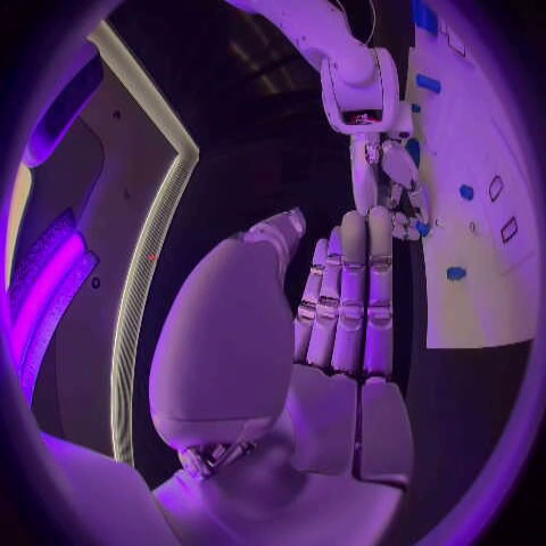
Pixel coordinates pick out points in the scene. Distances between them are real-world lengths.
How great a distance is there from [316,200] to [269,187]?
290mm

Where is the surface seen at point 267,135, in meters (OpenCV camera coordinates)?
(-0.056, -0.847, 1.006)

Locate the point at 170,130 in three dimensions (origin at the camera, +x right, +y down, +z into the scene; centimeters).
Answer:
(-103.4, -113.0, 104.8)

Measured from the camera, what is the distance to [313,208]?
682mm

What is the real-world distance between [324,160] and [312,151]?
0.11m

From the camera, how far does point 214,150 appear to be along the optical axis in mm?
1236

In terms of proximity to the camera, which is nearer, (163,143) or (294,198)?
(294,198)

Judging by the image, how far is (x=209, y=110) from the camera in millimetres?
1065

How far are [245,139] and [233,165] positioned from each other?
11.15 inches

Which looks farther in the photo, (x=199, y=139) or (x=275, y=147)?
(x=199, y=139)

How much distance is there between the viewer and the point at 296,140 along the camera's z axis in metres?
0.89

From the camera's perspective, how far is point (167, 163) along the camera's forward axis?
3.497ft

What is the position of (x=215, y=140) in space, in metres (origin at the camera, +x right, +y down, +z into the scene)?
(-0.613, -1.097, 1.293)

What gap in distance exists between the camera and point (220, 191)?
0.96 m

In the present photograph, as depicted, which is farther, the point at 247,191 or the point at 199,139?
the point at 199,139

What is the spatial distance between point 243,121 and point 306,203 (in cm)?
104.3

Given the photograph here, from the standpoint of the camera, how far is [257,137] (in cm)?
104.8

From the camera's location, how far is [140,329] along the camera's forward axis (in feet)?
2.73

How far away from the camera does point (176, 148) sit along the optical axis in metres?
1.12

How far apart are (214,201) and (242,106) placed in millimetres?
817

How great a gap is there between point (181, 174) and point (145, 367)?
1.31m
